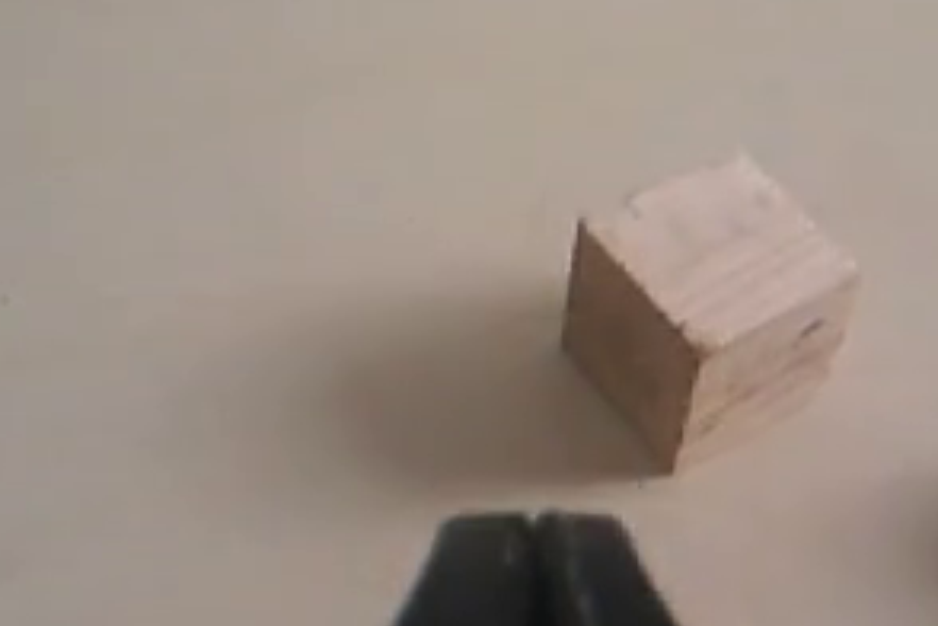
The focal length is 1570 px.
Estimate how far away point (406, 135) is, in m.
0.46
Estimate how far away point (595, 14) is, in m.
0.50
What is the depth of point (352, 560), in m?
0.36
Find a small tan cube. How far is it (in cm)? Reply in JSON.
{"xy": [709, 301], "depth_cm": 35.9}
